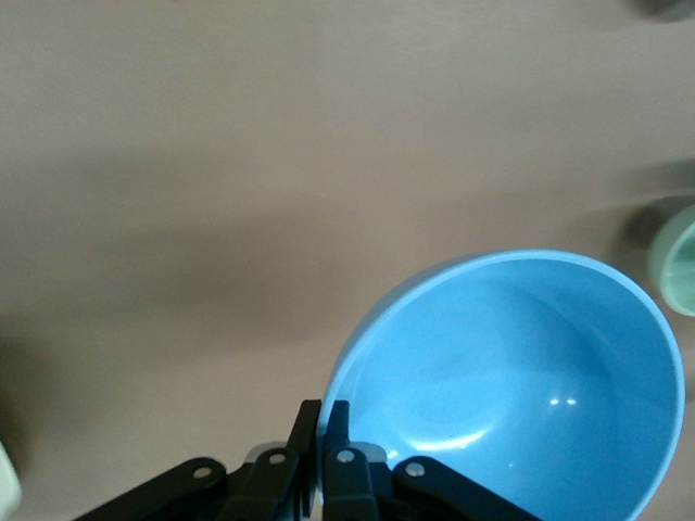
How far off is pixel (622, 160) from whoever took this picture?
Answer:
About 0.439 meters.
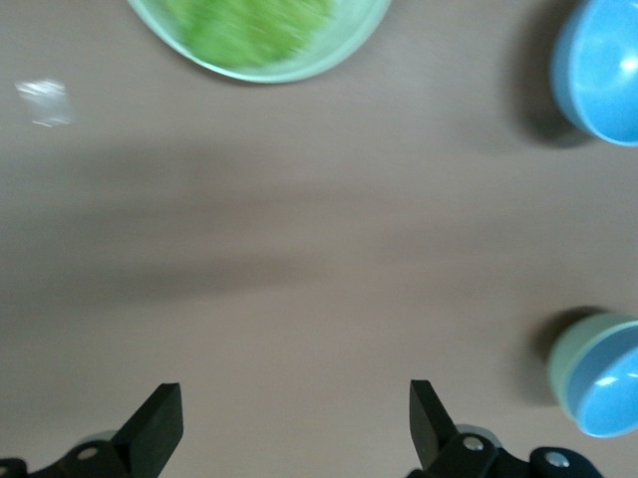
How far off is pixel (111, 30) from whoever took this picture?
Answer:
About 0.278 meters.
